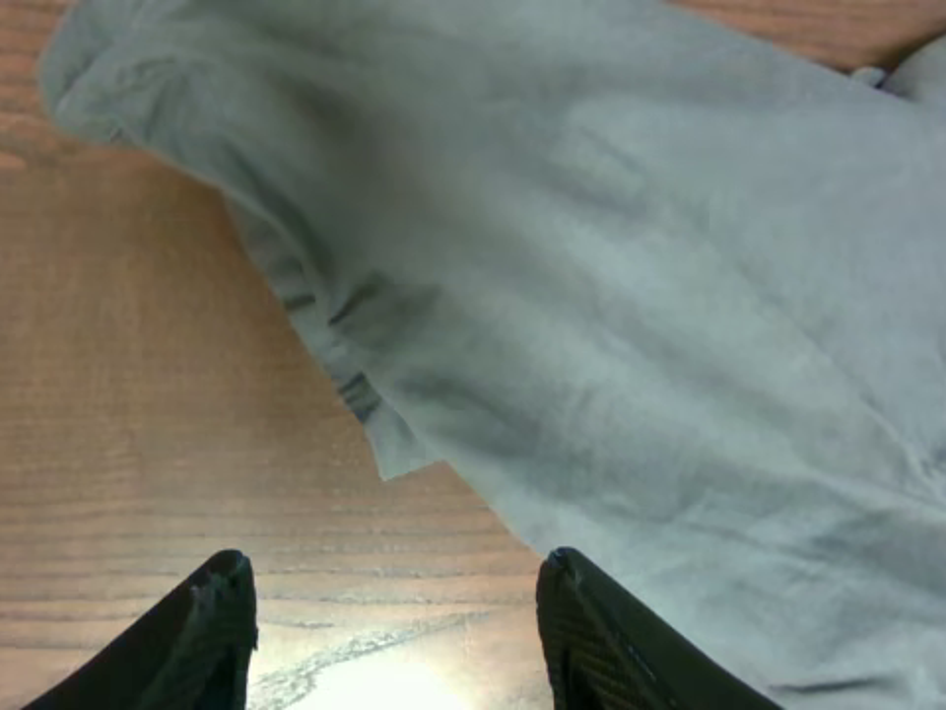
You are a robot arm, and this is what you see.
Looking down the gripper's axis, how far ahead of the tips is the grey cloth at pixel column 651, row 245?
187 millimeters ahead.
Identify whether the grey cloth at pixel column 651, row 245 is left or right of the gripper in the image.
The answer is right.
